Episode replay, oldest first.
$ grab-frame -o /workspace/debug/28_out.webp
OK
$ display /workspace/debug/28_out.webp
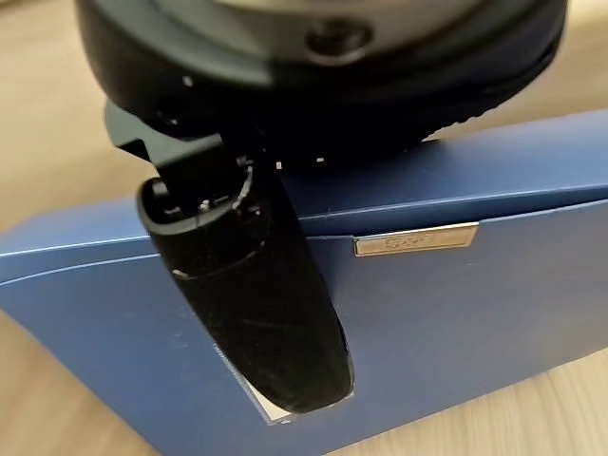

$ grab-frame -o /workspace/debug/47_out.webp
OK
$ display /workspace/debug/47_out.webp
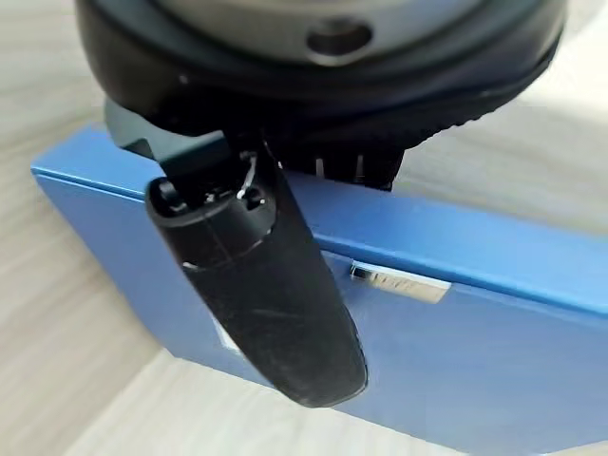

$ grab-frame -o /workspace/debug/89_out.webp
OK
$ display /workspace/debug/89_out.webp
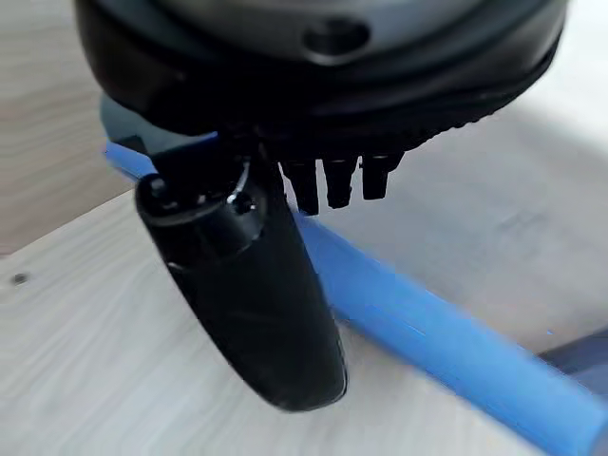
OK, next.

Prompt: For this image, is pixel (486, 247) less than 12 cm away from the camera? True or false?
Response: false

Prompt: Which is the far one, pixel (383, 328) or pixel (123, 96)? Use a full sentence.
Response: Of pixel (383, 328) and pixel (123, 96), the more remote from the camera is pixel (383, 328).

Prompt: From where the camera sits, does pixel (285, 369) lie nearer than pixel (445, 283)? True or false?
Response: true

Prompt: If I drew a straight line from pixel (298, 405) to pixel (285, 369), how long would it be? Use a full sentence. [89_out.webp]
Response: A straight line from pixel (298, 405) to pixel (285, 369) would be 1.8 cm long.

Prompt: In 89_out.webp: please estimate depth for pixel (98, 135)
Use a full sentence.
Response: The depth of pixel (98, 135) is 27.8 cm.

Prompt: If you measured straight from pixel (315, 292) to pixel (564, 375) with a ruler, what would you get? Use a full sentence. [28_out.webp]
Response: The Euclidean distance from pixel (315, 292) to pixel (564, 375) measures 22.4 cm.

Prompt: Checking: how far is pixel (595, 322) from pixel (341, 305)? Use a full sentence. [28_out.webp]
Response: From pixel (595, 322) to pixel (341, 305) it is 16.3 cm.

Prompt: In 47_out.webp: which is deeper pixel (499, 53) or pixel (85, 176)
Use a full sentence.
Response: As for pixel (499, 53) and pixel (85, 176), the farther away is pixel (85, 176).

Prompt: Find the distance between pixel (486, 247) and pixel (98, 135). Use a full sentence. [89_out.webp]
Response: Between pixel (486, 247) and pixel (98, 135), the distance is 38.0 cm.

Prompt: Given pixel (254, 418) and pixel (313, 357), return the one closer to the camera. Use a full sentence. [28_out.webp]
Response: Looking at pixel (254, 418) and pixel (313, 357), what sits nearer the lens is pixel (313, 357).

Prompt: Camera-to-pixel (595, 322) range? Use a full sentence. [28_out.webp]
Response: The z-distance from the camera to pixel (595, 322) is 16.3 cm.

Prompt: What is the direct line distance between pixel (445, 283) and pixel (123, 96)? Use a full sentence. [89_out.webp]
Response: The actual distance between pixel (445, 283) and pixel (123, 96) is close to 31.0 cm.

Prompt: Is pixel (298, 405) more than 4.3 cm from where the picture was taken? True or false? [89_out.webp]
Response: true

